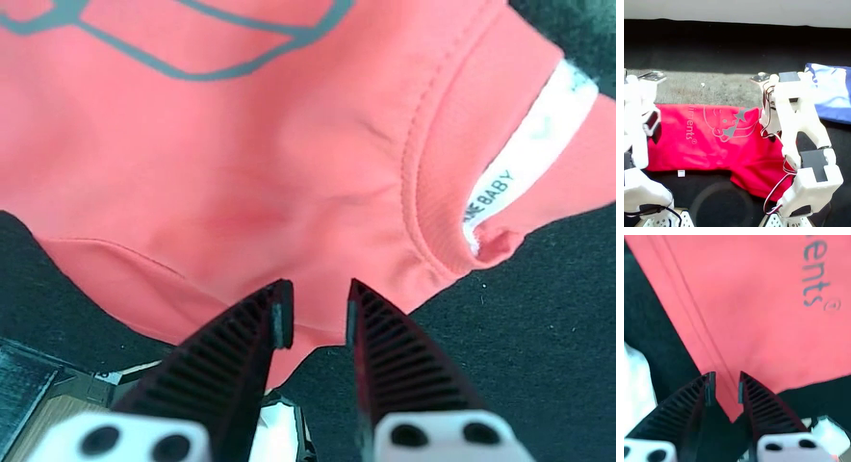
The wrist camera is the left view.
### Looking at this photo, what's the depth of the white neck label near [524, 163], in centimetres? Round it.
11 cm, roughly.

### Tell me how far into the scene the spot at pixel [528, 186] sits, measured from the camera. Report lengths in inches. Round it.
The camera is 5 in from the spot at pixel [528, 186].

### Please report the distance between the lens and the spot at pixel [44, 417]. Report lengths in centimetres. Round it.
I'd say 27 cm.

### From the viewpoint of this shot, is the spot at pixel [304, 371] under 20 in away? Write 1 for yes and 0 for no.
1

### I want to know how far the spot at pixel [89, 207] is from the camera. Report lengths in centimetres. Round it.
About 16 cm.

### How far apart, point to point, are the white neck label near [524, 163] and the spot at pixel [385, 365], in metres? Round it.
Around 0.06 m.

